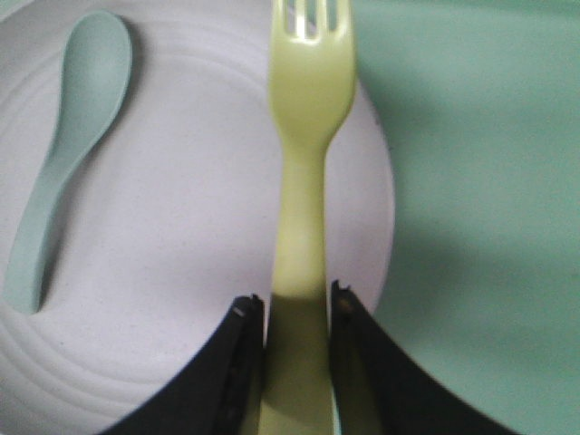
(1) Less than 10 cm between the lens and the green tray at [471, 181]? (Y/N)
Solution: N
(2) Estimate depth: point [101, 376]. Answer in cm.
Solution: about 21.4 cm
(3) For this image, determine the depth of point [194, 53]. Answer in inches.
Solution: about 9.2 in
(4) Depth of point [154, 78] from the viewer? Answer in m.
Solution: about 0.233 m
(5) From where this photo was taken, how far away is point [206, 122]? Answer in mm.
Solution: about 230 mm
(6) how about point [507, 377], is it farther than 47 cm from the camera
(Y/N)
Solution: N
